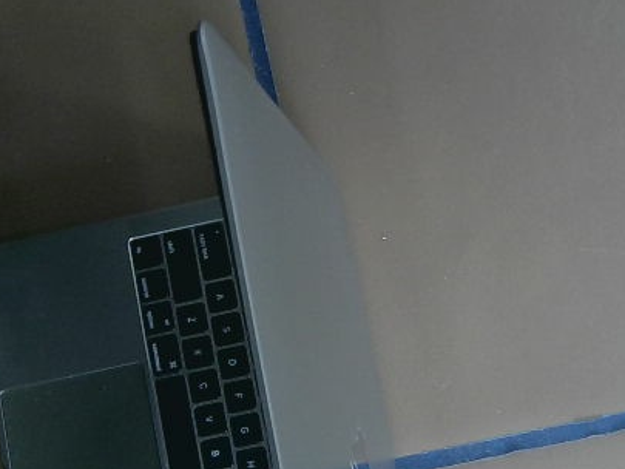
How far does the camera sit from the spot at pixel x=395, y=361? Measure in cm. About 39.8 centimeters.
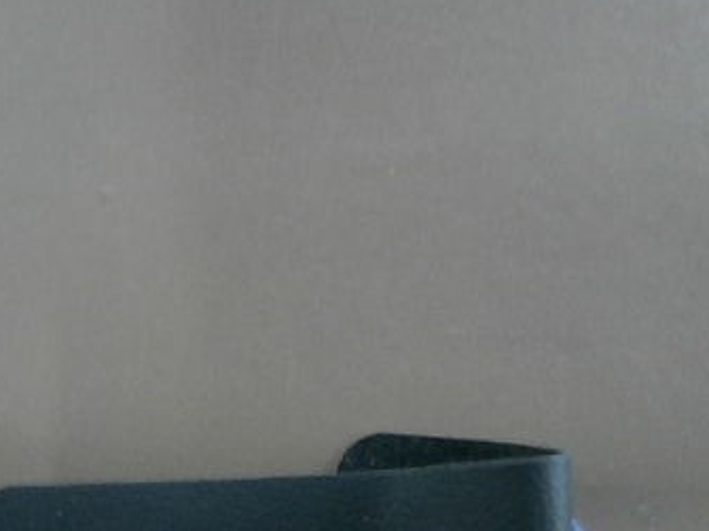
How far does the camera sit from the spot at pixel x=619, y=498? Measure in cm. About 19.9 centimeters.
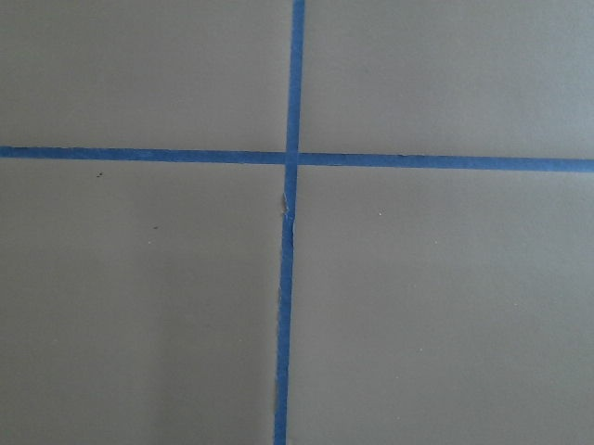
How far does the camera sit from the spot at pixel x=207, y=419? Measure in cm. About 35.1 centimeters.
